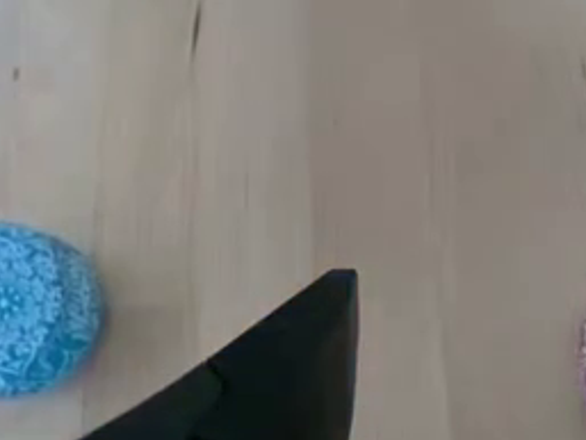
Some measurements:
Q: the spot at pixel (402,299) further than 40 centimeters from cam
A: no
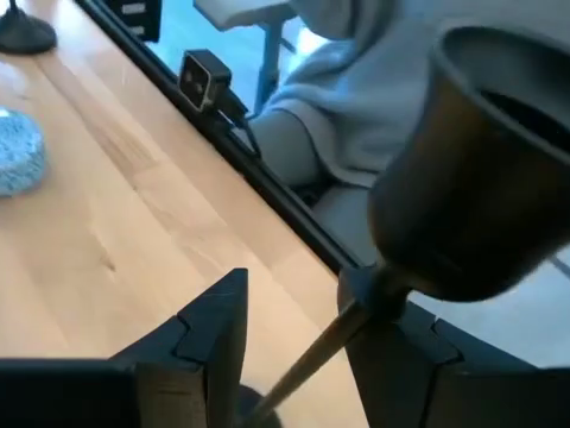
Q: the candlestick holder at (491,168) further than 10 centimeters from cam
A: no
